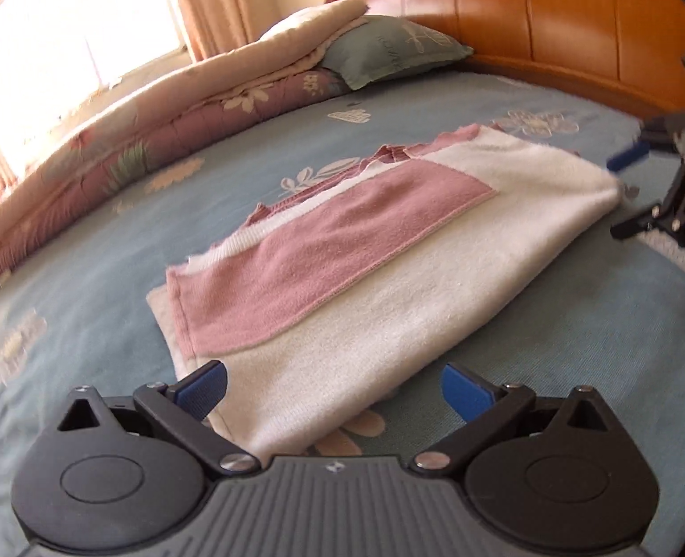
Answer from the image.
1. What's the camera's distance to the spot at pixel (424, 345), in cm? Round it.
18 cm.
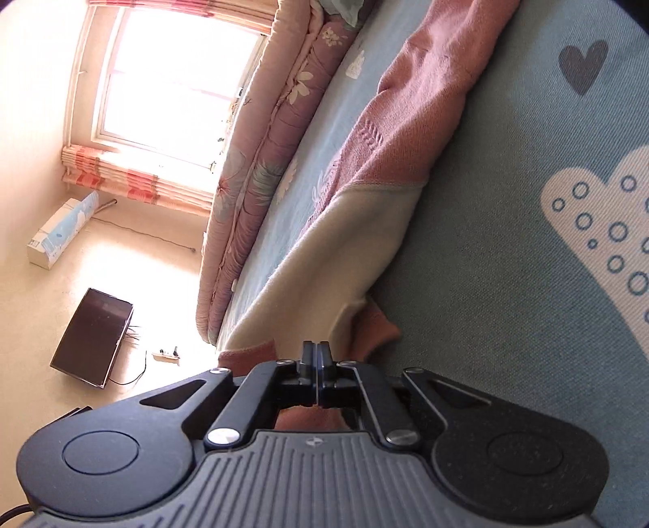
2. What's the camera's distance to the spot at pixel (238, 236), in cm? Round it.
113 cm.
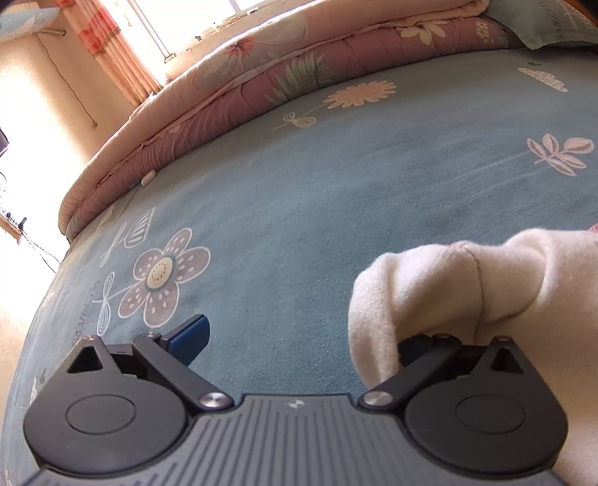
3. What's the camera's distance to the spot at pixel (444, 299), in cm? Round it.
8 cm.
